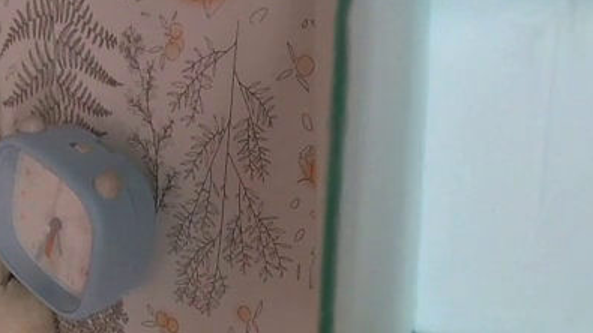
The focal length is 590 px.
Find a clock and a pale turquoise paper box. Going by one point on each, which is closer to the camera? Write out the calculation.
Clock: pixel (71, 203), depth ≈ 30.2 cm
Pale turquoise paper box: pixel (557, 174), depth ≈ 21.7 cm
Depths: 21.7 < 30.2
Closer: pale turquoise paper box
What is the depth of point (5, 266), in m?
0.33
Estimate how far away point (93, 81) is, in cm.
32.9
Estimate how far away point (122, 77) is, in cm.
31.9
